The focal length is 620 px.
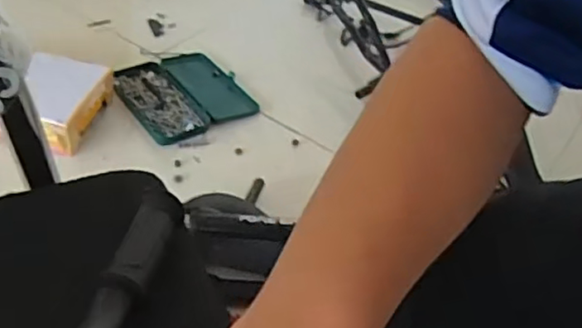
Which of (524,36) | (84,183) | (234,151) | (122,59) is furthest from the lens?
(122,59)

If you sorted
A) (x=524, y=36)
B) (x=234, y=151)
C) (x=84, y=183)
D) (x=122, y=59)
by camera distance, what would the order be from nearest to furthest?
(x=524, y=36) < (x=84, y=183) < (x=234, y=151) < (x=122, y=59)

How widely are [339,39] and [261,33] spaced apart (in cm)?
19.9

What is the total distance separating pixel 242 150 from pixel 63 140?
0.341 meters

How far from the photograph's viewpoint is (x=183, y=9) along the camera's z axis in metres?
1.522

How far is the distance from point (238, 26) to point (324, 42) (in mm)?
223

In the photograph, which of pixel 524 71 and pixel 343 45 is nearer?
pixel 524 71

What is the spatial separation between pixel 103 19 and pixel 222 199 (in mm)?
756

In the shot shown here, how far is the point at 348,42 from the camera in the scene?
150.3cm

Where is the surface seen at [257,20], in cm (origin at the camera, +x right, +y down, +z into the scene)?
(-8.7, -37.1, 157.6)

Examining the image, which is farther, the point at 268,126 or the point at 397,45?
the point at 397,45

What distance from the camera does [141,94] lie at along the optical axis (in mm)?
1246

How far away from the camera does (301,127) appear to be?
1.268 meters

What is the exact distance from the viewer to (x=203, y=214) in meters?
0.866

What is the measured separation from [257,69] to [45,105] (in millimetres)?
522

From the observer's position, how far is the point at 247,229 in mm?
866

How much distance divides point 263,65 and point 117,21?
0.376 meters

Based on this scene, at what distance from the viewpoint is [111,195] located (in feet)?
1.501

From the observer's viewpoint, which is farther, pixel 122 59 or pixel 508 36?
pixel 122 59

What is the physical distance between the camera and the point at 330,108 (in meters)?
1.334

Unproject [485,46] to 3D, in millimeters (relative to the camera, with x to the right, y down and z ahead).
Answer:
(92, -57, 314)

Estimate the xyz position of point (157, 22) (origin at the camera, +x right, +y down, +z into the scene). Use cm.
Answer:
(-32.9, -34.8, 147.3)

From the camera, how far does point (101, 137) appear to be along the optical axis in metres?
1.148
